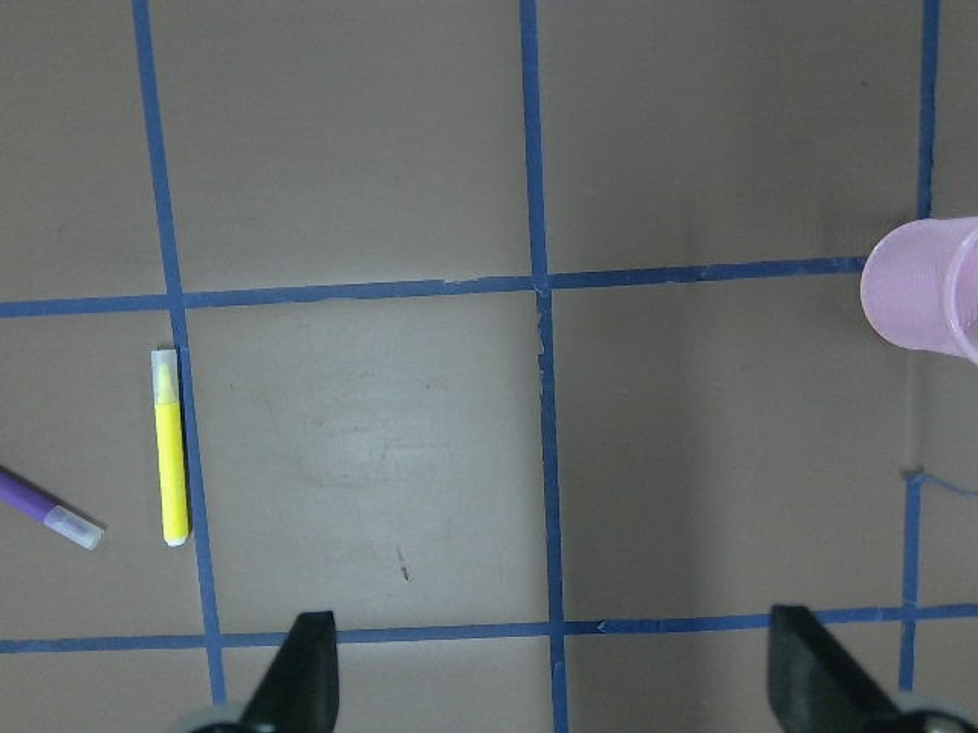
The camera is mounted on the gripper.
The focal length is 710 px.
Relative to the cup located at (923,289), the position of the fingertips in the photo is lower.
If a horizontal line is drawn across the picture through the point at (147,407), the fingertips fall below it.
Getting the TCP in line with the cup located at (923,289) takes 0.216 m right and 0.075 m up.
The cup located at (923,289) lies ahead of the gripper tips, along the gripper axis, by 0.230 m.
